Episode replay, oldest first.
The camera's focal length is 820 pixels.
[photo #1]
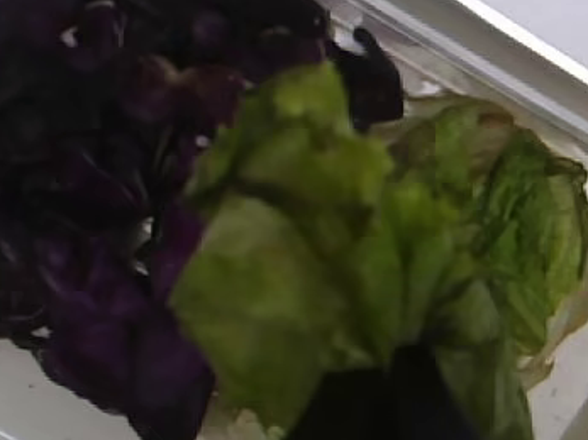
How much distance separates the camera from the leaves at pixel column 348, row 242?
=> 10.8 cm.
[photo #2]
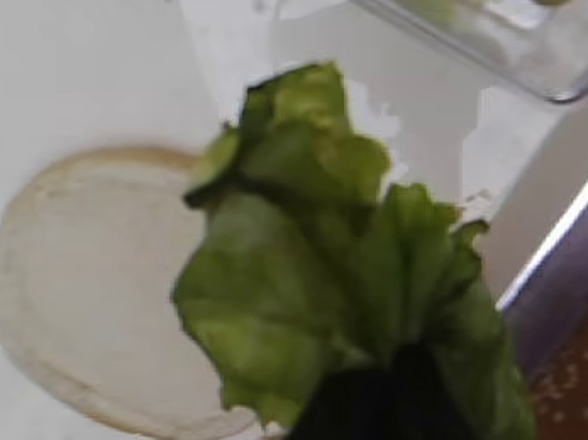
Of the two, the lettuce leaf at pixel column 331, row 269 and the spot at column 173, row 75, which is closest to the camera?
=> The lettuce leaf at pixel column 331, row 269.
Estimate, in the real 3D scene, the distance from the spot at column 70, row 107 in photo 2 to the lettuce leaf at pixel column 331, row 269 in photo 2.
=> 14.6 cm.
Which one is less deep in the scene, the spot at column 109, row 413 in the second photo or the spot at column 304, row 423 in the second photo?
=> The spot at column 304, row 423 in the second photo.
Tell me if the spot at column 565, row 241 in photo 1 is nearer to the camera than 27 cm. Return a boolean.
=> True
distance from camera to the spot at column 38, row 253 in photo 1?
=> 22.0 cm.
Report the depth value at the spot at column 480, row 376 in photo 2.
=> 11.2 cm.
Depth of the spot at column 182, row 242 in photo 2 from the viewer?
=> 22.9 cm.
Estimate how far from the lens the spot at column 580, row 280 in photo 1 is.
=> 21.6 cm.
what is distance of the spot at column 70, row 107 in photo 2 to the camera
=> 23.5 cm.
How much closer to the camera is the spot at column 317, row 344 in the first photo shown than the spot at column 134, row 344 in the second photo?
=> 13.8 cm.
